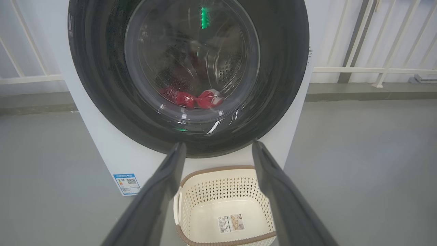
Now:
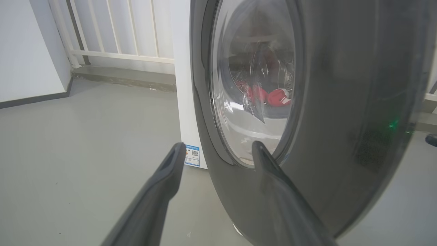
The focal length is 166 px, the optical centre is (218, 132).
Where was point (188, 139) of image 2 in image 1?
[117, 168]
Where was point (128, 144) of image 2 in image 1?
[49, 189]
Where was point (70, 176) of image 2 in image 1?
out of view
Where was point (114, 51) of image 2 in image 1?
[14, 75]
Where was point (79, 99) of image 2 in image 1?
out of view
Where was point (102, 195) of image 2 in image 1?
out of view
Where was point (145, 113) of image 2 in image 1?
[69, 143]
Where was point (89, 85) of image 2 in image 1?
out of view
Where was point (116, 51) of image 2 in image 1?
[17, 75]
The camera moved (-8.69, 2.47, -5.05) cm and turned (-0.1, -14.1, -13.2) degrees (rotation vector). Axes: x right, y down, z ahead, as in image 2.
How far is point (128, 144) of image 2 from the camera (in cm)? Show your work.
Match in image 1: (49, 189)
Lens distortion: too large to triangulate
Estimated depth ~ 84.9 cm
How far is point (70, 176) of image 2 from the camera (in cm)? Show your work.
Match in image 1: out of view, so can't triangulate
Estimated depth ~ 66.9 cm
